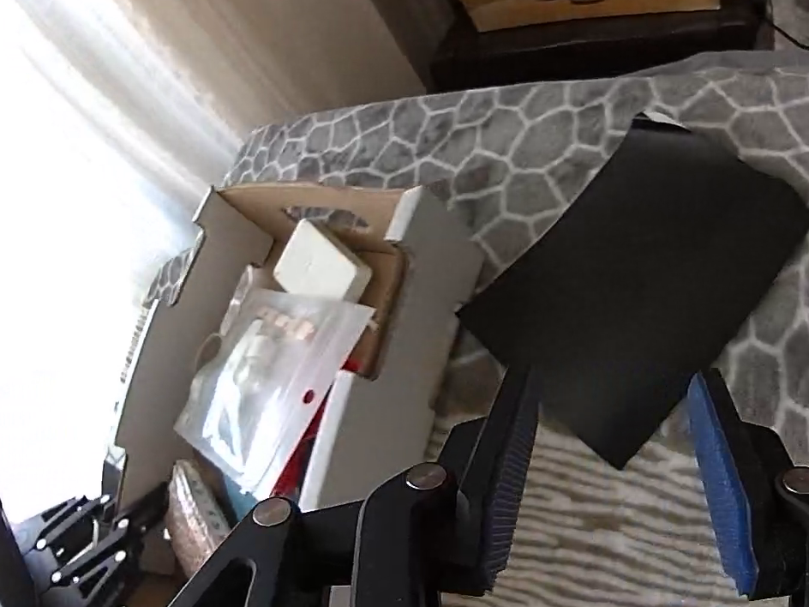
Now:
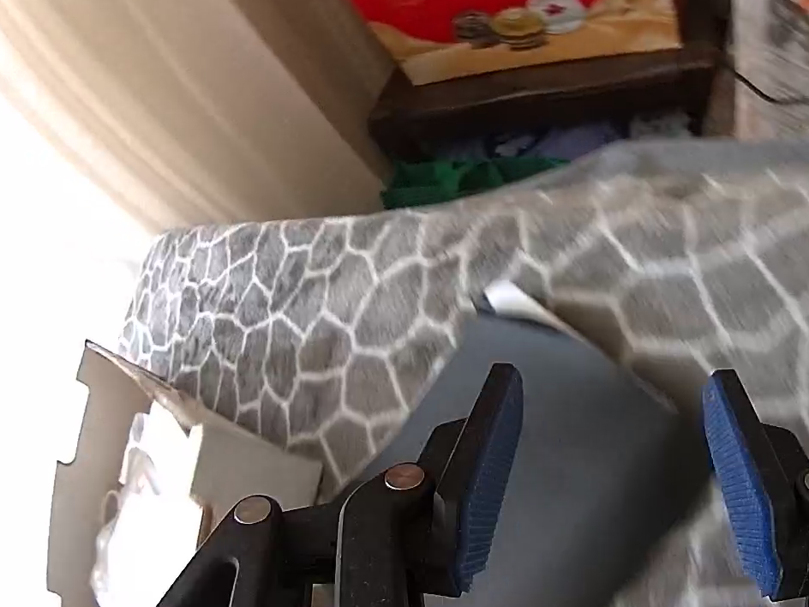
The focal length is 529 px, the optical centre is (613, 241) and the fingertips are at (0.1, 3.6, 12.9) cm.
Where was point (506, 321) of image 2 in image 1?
[659, 128]
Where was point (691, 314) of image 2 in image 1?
[781, 135]
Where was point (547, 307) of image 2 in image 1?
[682, 126]
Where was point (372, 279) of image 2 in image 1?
[524, 123]
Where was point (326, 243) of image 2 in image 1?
[473, 104]
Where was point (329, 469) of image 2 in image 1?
[490, 260]
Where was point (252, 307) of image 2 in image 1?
[393, 158]
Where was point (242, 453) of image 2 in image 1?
[439, 224]
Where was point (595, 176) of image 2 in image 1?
[689, 68]
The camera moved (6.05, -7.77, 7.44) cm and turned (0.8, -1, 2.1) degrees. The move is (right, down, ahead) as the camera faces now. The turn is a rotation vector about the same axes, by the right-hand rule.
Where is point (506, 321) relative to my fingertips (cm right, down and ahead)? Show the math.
Same point in image 1: (659, 128)
Lens distortion: small
Corrected for the turn = (659, 128) rotated by (-0.8, 1, -2.1) degrees = (664, 134)
Disparity in y = 134 - 321 = -187 px
Pixels from centre = 134 - 241 = -107 px
Depth = (focal length * move down - pixels from centre * move ahead) / disparity = (529 * (-7.77) - (-107) * 7.44) / (-187) = (-4110.33 - (-796.08)) / (-187) = -3314.25 / (-187) = 17.7 cm
Right of the camera = (x - centre x) * depth / focal length = (506 - 613) * 17.7 / 529 = -3.6 cm
Down from the camera = (y - centre y) * depth / focal length = (321 - 241) * 17.7 / 529 = 2.7 cm
From the fingertips = (right, down, depth) - fingertips = (-3.6, 2.7, 17.7) - (0.1, 3.6, 12.9) = (-3.7, -0.9, 4.8) cm
If I closed now, would that point be between the fingertips? no
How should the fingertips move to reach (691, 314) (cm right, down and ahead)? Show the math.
Same point in image 1: (781, 135)
Lens distortion: small
Corrected for the turn = (781, 135) rotated by (-0.8, 1, -2.1) degrees = (787, 136)
Disparity in y = 136 - 314 = -178 px
Pixels from centre = 136 - 241 = -105 px
Depth = (focal length * move down - pixels from centre * move ahead) / disparity = (529 * (-7.77) - (-105) * 7.44) / (-178) = (-4110.33 - (-781.2)) / (-178) = -3329.13 / (-178) = 18.7 cm
Right of the camera = (x - centre x) * depth / focal length = (691 - 613) * 18.7 / 529 = 2.8 cm
Down from the camera = (y - centre y) * depth / focal length = (314 - 241) * 18.7 / 529 = 2.6 cm
From the fingertips = (right, down, depth) - fingertips = (2.8, 2.6, 18.7) - (0.1, 3.6, 12.9) = (2.7, -1.0, 5.8) cm
If I closed now, would that point be between the fingertips? no
